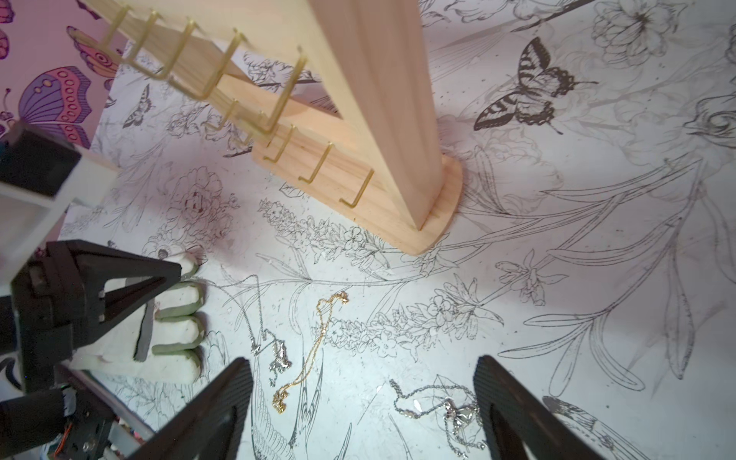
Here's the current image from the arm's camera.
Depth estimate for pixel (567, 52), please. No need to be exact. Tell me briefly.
In camera coordinates, pixel (567, 52) has a depth of 219 millimetres.

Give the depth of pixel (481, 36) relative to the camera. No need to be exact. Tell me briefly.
The camera sees pixel (481, 36) at a depth of 250 millimetres.

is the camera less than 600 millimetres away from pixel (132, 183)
Yes

